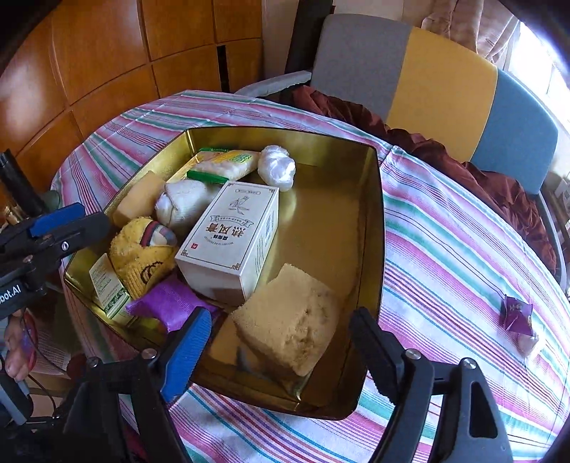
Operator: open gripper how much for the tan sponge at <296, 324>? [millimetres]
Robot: 60mm
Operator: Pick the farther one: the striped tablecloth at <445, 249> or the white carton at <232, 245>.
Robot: the striped tablecloth
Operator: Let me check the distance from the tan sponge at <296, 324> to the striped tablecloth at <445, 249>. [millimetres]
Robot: 219mm
